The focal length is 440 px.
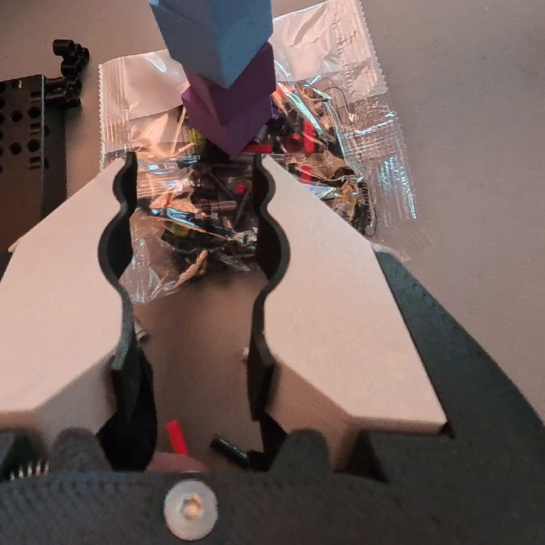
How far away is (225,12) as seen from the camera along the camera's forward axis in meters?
0.101

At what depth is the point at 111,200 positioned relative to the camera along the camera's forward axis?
101 millimetres

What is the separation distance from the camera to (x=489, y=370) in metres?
0.079

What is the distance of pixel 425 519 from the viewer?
0.057 m

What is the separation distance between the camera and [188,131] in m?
0.185

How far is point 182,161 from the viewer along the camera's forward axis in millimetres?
182

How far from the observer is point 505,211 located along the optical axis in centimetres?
18.9

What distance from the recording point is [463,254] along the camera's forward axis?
7.28 inches

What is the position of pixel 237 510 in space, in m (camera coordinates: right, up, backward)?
(-0.005, -0.026, -0.054)

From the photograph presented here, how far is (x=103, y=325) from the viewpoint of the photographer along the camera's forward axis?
0.243 ft
